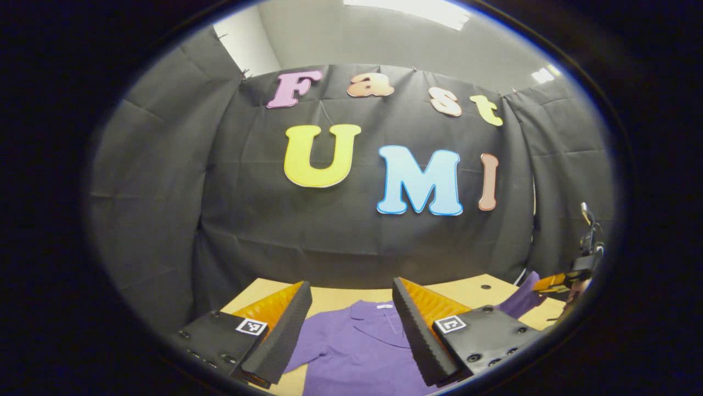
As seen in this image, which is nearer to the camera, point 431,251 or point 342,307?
point 342,307

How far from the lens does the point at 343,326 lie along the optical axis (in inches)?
14.47

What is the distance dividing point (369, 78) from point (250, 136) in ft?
2.393

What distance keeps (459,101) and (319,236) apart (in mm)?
1084

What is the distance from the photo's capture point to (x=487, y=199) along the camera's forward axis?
659 millimetres

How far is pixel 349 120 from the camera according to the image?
0.719 meters

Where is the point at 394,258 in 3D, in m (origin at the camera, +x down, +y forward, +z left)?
(0.262, 0.682, -0.181)

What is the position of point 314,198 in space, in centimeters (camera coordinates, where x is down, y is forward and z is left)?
(-2.0, 69.5, 14.5)

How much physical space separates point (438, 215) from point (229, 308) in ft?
2.862

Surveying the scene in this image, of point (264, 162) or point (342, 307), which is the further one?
point (264, 162)

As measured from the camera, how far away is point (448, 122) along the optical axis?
68.7 centimetres

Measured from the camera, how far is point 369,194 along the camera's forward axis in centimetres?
69.1

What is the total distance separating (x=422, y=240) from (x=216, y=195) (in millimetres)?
1015

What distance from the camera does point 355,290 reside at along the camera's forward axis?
0.653 meters

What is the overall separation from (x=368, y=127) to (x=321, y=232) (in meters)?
0.555

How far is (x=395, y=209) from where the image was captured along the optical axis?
0.682 meters

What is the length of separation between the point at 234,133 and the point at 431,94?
109.4 cm

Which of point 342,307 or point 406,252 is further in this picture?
point 406,252

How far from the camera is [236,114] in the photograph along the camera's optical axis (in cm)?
74.5

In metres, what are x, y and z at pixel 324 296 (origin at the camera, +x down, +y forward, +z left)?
(0.407, 0.578, 0.100)

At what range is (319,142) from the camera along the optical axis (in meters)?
0.721
